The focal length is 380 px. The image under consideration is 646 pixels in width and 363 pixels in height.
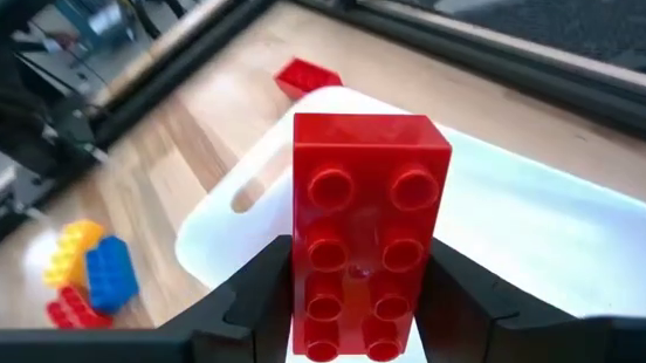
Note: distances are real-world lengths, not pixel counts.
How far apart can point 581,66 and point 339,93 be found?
17.0 cm

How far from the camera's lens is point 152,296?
0.31 m

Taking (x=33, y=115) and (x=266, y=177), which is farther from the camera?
(x=33, y=115)

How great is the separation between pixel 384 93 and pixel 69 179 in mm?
395

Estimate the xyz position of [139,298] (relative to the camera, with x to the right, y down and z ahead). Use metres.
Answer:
(-0.156, 0.099, 0.312)

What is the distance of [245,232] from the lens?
9.93 inches

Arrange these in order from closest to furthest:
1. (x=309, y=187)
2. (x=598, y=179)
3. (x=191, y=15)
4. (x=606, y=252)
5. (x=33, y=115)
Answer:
(x=309, y=187) → (x=606, y=252) → (x=598, y=179) → (x=33, y=115) → (x=191, y=15)

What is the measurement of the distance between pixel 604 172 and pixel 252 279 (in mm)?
245

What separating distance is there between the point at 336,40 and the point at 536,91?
0.21 meters

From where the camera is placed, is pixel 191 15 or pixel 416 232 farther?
pixel 191 15

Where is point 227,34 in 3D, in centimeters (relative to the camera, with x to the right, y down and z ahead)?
(-12.8, -19.6, 50.1)

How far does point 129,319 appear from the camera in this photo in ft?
1.00

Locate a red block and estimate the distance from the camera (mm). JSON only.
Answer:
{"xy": [369, 207], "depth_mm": 80}

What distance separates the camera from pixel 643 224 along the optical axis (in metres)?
0.19

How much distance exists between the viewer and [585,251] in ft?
0.66

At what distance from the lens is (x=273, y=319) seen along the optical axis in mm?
76

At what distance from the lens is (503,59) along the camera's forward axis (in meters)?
0.30

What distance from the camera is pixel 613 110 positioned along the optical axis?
24.2 cm
